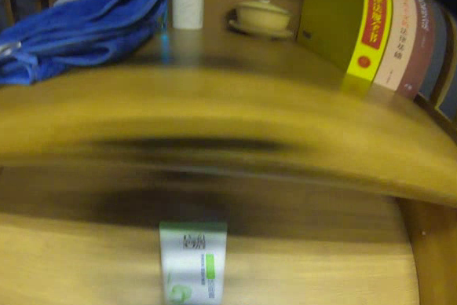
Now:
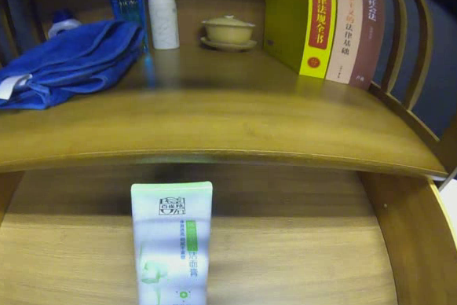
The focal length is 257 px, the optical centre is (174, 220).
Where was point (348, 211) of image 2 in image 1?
[382, 237]
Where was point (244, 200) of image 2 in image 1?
[270, 216]
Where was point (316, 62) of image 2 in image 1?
[367, 62]
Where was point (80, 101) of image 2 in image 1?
[77, 75]
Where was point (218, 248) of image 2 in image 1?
[239, 275]
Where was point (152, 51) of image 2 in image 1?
[171, 29]
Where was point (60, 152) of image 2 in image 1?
[37, 144]
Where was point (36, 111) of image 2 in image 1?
[21, 87]
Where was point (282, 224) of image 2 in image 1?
[313, 248]
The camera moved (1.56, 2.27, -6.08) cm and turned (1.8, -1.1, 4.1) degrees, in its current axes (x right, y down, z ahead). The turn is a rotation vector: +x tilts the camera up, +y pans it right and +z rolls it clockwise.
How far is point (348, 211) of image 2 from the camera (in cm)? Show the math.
Match in image 1: (382, 237)
Lens distortion: too large to triangulate
Depth by eye ≈ 27.8 cm
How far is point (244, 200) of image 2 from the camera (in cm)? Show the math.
Match in image 1: (270, 216)
Lens distortion: too large to triangulate
Depth by eye ≈ 29.4 cm
